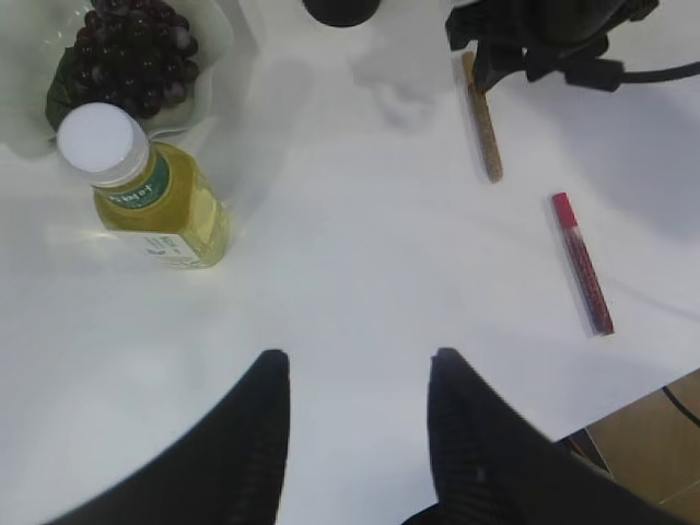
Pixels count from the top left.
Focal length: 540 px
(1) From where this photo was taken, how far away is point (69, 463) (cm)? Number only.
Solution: 42.8
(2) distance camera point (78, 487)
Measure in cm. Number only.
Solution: 42.5
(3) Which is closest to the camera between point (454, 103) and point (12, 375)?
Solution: point (12, 375)
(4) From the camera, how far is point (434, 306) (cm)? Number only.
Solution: 46.9
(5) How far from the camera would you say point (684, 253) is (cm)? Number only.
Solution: 49.2
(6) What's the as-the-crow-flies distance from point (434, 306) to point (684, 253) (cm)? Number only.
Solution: 23.4
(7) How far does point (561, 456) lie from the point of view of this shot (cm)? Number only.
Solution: 7.8
